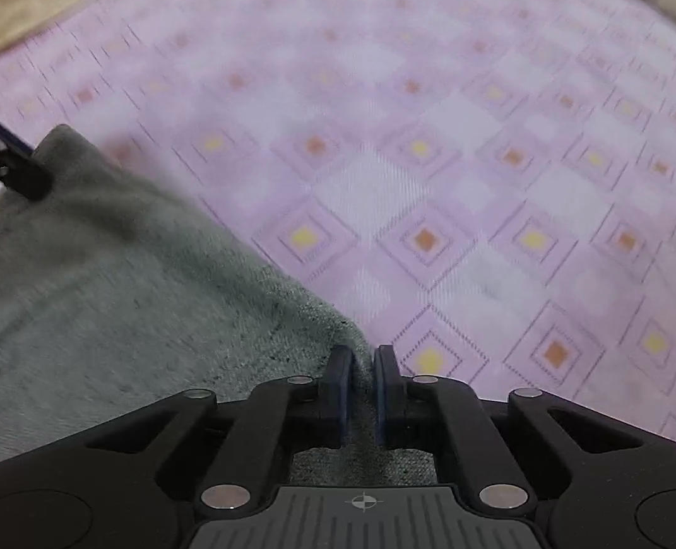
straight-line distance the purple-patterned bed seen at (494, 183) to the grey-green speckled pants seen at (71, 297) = 195 mm
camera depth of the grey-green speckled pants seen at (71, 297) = 167 mm
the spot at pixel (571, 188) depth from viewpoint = 213 mm
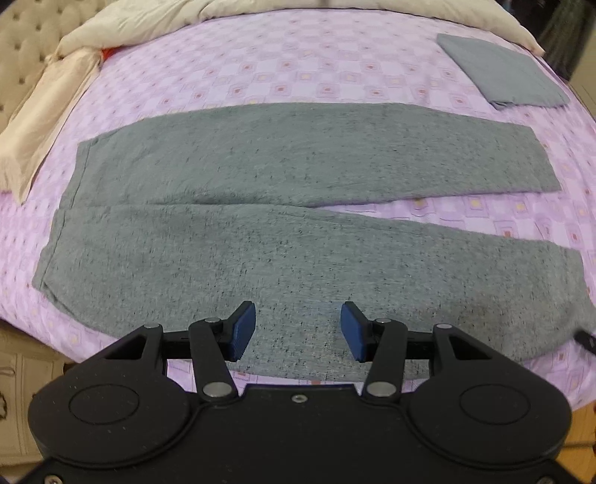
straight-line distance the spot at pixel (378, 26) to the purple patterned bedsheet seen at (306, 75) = 276 mm
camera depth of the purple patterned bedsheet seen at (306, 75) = 398 mm
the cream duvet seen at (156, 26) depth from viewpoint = 567 mm
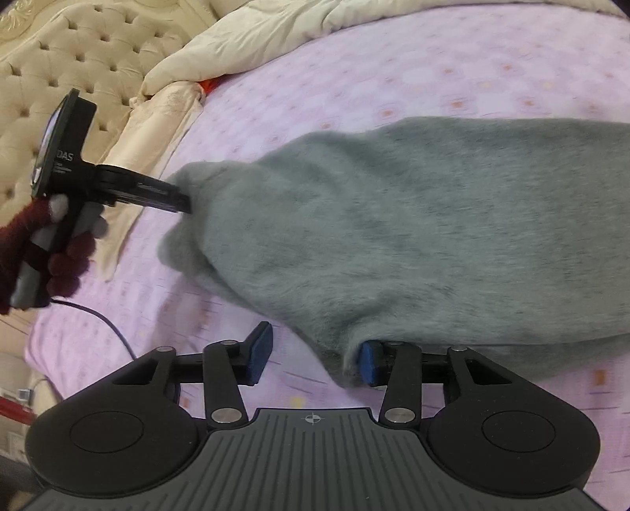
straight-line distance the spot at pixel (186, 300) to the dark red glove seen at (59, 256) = 136 mm
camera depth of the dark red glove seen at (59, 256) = 193 mm
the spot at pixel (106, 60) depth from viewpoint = 638 mm
